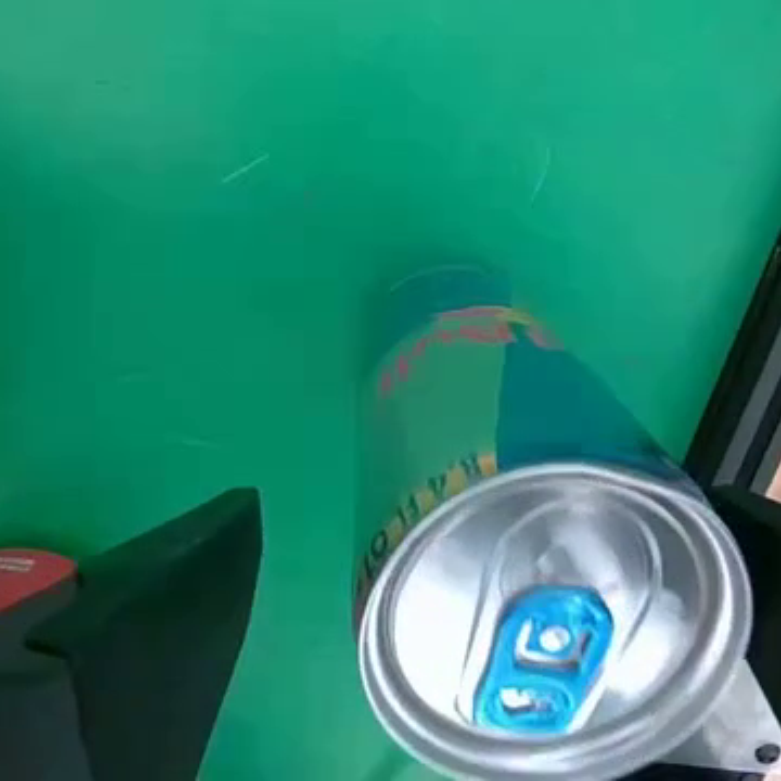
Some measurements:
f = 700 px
I need to line up with the can at <549, 617>. How far sideways? Reply in plain English. Looks like 0.3 inches right.
